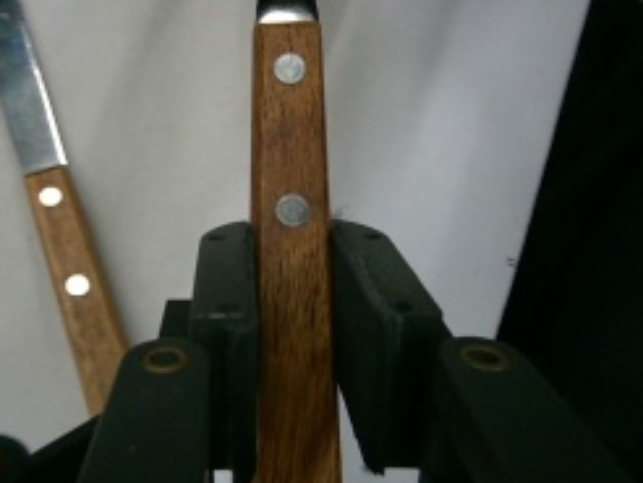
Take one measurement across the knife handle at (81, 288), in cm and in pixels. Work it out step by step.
Real size ~ 1.4 cm
Endpoints: (56, 296), (106, 282)
Apparent size = sqrt((106 - 56)**2 + (296 - 282)**2) = 52 px
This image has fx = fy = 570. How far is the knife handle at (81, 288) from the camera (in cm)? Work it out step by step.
Depth = focal length * real size / apparent size = 570 * 1.4 / 52 = 15.3 cm
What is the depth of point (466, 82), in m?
0.193
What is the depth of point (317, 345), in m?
0.081
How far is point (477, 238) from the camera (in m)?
0.182
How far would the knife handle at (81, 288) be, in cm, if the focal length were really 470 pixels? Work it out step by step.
Depth = focal length * real size / apparent size = 470 * 1.4 / 52 = 12.7 cm
